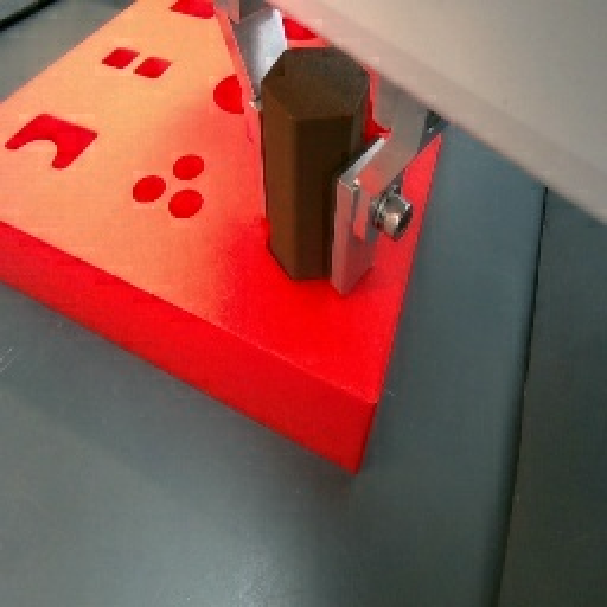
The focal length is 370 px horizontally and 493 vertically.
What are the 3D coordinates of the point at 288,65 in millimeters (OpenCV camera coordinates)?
(-3, -60, 123)

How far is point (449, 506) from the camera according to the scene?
152 millimetres

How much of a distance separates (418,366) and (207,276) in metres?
0.107

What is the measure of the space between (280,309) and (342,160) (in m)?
0.048

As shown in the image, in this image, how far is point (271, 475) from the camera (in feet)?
0.520

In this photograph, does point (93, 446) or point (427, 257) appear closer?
point (93, 446)

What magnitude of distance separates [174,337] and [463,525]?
134 millimetres

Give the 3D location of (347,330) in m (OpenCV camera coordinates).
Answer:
(0.019, 0.008, 0.139)

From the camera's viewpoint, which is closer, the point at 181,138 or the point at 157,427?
the point at 157,427

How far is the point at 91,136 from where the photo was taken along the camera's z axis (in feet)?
0.635

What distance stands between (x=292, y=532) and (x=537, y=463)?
10.0 centimetres

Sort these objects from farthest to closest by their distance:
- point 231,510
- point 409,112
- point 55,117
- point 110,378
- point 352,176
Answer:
point 55,117 > point 110,378 > point 231,510 > point 352,176 > point 409,112

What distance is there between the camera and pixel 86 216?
0.548 feet

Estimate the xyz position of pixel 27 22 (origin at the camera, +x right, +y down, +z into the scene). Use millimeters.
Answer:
(-272, -213, 371)

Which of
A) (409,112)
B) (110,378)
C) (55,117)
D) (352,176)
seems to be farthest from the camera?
(55,117)

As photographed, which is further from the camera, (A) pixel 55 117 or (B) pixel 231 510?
(A) pixel 55 117

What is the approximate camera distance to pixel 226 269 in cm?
15.3

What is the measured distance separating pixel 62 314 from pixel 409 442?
18.4cm

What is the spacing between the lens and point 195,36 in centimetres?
23.9

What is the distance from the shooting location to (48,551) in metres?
0.144

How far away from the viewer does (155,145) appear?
0.189 m

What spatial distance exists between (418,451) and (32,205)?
19.6cm

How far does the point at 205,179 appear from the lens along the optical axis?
0.177 meters
